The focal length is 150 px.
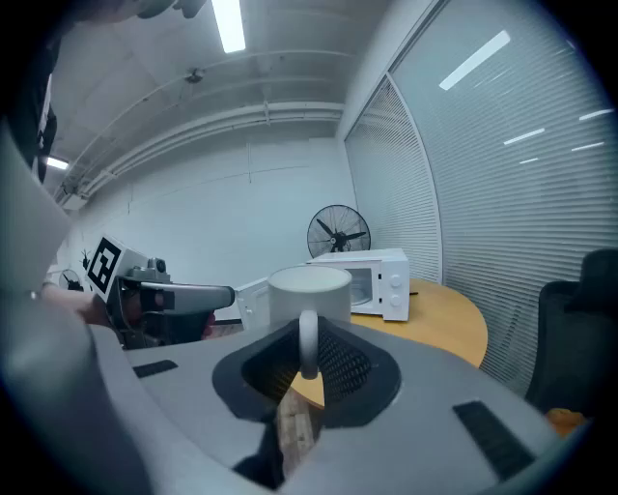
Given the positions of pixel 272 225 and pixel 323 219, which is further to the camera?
pixel 272 225

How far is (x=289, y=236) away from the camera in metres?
1.935

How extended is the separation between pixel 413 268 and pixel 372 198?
82.5 cm

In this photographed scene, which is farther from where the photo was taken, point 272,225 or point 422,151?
point 272,225

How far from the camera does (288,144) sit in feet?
6.321

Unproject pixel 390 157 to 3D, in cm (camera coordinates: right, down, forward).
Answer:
(68.4, -75.5, 104.0)

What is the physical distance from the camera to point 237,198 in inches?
73.03

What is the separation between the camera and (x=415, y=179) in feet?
2.782

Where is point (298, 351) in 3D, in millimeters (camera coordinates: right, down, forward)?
(-8, 77, 92)

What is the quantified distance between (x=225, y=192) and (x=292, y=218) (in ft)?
3.388

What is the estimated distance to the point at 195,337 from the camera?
13.7 cm

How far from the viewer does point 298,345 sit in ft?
0.305

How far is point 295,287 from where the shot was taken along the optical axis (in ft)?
0.379

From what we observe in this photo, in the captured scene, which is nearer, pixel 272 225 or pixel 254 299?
pixel 254 299

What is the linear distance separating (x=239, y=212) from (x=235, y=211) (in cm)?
7.3

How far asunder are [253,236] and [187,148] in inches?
77.08

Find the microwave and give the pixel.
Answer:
(372, 276)

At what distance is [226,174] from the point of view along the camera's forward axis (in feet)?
5.997

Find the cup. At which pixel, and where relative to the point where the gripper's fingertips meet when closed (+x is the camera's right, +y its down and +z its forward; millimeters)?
(310, 296), offset (7, -13, 5)
